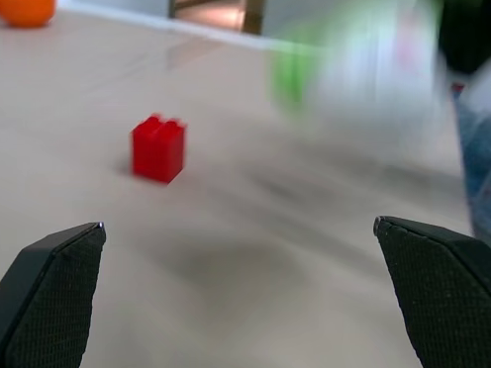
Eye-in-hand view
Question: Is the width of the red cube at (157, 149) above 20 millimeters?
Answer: yes

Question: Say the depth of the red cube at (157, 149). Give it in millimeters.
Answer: It's about 271 millimeters away.

